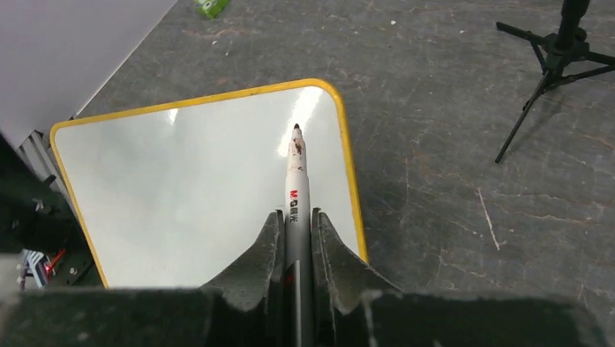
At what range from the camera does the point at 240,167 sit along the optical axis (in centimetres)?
34.9

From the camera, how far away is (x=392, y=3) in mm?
563

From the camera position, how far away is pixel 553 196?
386mm

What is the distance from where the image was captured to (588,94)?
0.410 m

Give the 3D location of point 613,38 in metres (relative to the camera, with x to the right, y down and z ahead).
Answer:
(0.339, -0.150, 0.422)

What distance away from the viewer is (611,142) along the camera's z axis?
38.5 centimetres

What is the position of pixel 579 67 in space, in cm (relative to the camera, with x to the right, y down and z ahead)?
(29.8, -11.7, 41.8)

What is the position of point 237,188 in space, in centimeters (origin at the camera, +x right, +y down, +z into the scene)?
(-6.5, 1.5, 35.8)

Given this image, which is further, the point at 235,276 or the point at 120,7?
the point at 120,7

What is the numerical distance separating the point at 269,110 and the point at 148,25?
654 mm

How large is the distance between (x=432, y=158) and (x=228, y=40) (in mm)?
430

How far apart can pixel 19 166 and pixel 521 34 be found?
1.645ft

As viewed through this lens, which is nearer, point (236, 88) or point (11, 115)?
point (236, 88)

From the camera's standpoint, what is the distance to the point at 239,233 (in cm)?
37.6

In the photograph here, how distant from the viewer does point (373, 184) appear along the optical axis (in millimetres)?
468

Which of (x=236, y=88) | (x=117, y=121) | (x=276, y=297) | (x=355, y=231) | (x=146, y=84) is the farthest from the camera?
(x=146, y=84)

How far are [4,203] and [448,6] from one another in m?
0.679

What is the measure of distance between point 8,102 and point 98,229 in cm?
51.6

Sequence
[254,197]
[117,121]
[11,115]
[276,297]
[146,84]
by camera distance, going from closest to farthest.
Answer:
[276,297], [254,197], [117,121], [146,84], [11,115]

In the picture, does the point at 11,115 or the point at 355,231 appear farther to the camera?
the point at 11,115

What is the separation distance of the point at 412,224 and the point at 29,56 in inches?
30.90

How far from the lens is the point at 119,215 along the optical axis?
0.430m

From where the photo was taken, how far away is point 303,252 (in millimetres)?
106
